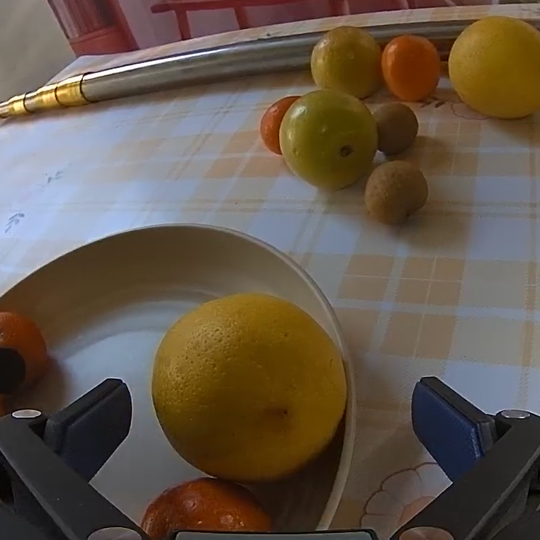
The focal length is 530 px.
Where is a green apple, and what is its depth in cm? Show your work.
Position in the image: (329, 135)
Edges: (282, 121), (373, 156)
Apparent span = sqrt((373 - 282)**2 + (156 - 121)**2) = 97 px
Physical span ~ 5.3 cm
Distance = focal length * physical span / apparent span = 530 * 5.3 / 97 = 29.0 cm
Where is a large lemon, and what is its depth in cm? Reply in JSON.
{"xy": [502, 65], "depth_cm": 26.5}
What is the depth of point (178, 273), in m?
0.233
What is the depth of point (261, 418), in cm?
11.6
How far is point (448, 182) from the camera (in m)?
0.275
